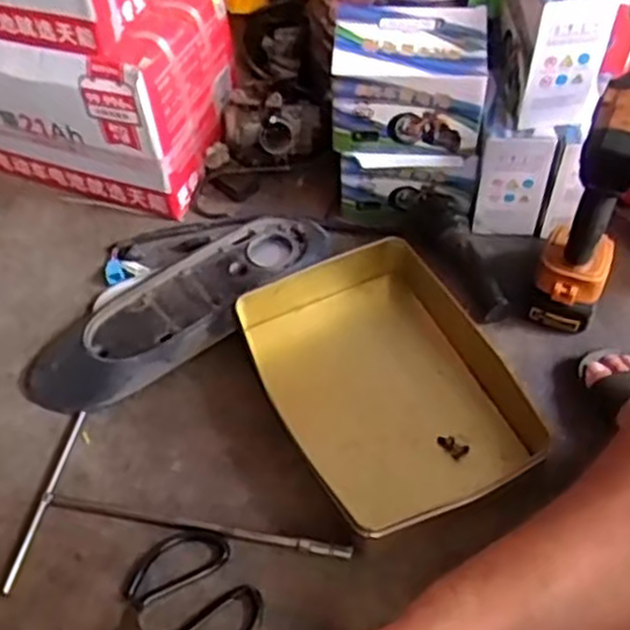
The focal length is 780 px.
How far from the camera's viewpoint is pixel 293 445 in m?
0.766

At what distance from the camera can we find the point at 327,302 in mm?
898

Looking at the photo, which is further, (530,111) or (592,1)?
(530,111)

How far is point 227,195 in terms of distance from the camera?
1.013 metres

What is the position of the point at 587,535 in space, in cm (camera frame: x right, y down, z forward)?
(11.4, 9.2, 31.4)

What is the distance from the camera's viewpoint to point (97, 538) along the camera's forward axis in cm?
72.1

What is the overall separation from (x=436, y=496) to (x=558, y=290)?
0.261 m

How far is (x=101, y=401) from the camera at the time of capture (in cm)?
81.0

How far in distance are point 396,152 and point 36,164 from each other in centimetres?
47.2

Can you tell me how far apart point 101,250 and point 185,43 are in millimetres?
258

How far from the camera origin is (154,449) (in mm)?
787

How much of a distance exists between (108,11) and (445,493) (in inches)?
23.78

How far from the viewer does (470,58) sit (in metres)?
0.831

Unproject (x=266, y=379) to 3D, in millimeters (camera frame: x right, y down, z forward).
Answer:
(-50, 69, 810)

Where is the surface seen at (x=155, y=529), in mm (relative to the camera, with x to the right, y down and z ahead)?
(-152, 205, 725)

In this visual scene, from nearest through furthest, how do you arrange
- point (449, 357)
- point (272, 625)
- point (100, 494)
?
point (272, 625), point (100, 494), point (449, 357)

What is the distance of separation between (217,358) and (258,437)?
0.343ft

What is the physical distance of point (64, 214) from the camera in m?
1.017

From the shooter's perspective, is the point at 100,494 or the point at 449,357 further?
the point at 449,357

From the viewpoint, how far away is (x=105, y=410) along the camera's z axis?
81.1 centimetres

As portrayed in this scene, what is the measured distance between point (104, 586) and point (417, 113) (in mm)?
578

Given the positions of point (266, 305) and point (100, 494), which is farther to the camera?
point (266, 305)

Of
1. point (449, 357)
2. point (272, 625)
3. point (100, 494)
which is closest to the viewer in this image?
point (272, 625)
